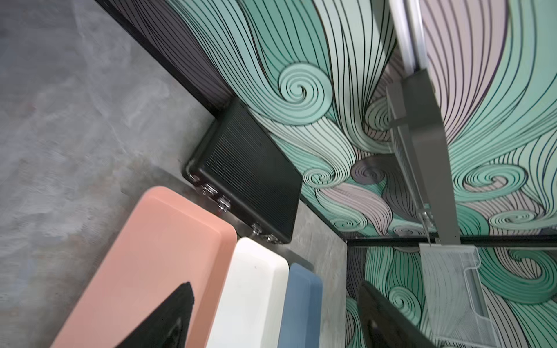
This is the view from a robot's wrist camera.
1. Compute the depth of the black case at (x=238, y=167) in camera coordinates. No need to be exact.
About 41 cm from the camera.
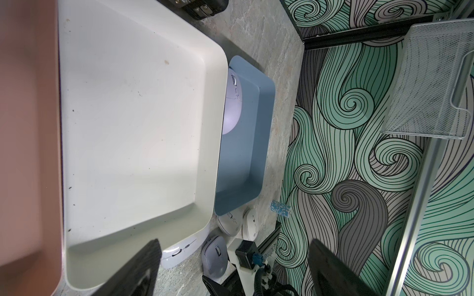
2. Compute the depth of the white mice at (x=229, y=221) in camera coordinates. No need to be exact.
About 38 cm from the camera.
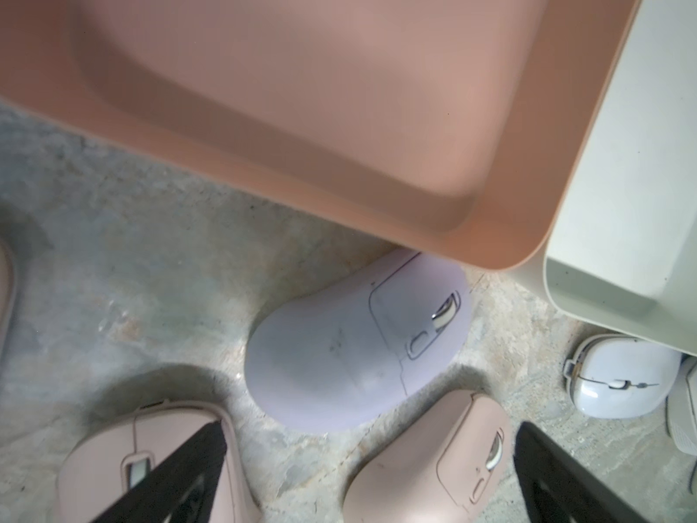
3. Compute the depth of the pastel pink oval wireless mouse at (x=432, y=478) in camera coordinates. No need to be exact.
About 15 cm from the camera.
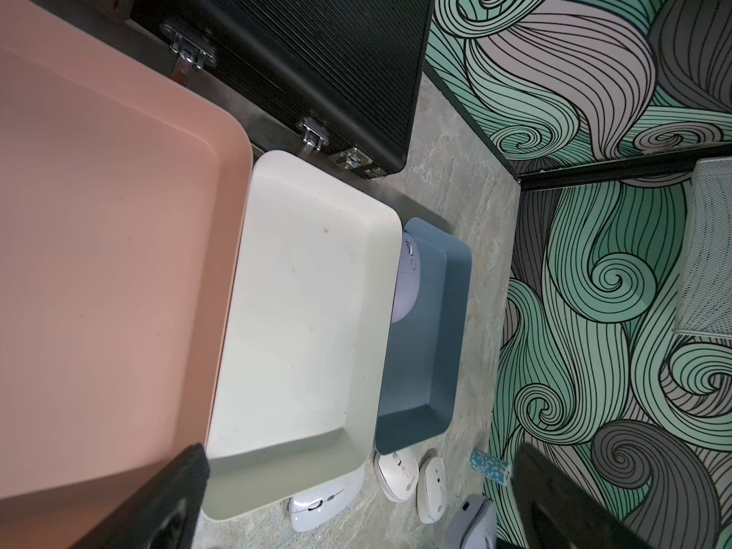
4. Compute the depth of the black case at (x=325, y=60) in camera coordinates. No need to be exact.
About 24 cm from the camera.
